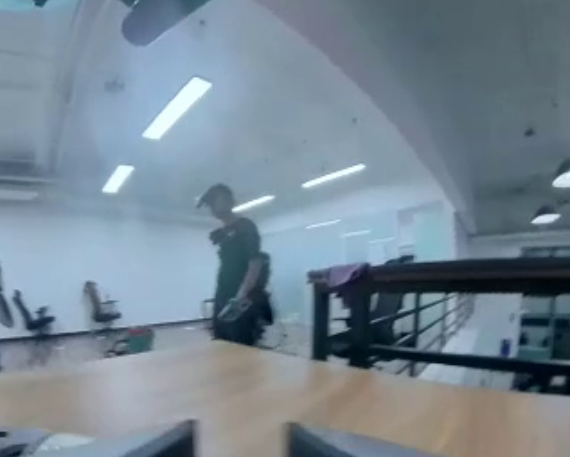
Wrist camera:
how far away is the spot at (218, 400) from the camera in this shot
[a] 0.8 meters
[b] 0.4 meters
b
how far away is the spot at (279, 49) from the camera in this shot
[a] 3.0 meters
[b] 5.0 meters
a
how far away is the spot at (132, 126) from the camera in this shot
[a] 5.4 meters
[b] 2.6 meters
[c] 3.7 meters
c
how far away is the spot at (71, 216) from the camera in this shot
[a] 2.1 meters
[b] 4.6 meters
[c] 9.9 meters
b
how far away is the spot at (358, 310) from the camera in this shot
[a] 0.8 meters
[b] 1.6 meters
[c] 1.1 meters
[d] 0.6 meters
a
